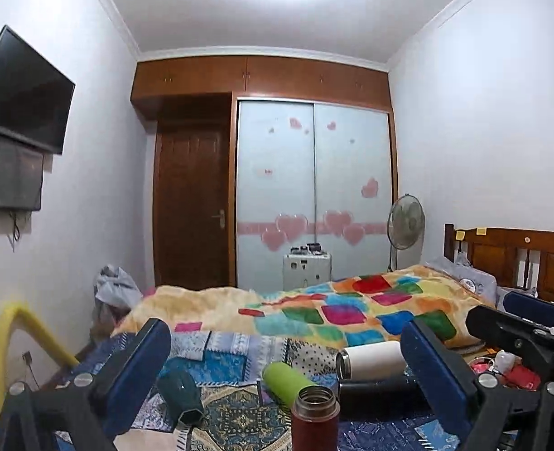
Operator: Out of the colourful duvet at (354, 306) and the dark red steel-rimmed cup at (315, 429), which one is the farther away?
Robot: The colourful duvet.
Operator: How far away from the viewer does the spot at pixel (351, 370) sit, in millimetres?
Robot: It's about 463 mm away.
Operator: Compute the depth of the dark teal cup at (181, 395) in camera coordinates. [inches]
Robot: About 15.0 in.
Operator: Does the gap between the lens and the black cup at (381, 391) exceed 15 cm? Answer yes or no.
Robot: yes
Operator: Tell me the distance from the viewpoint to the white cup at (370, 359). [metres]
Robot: I'd estimate 0.474 m.
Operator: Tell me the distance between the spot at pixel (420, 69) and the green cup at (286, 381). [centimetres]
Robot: I get 249.9 cm.
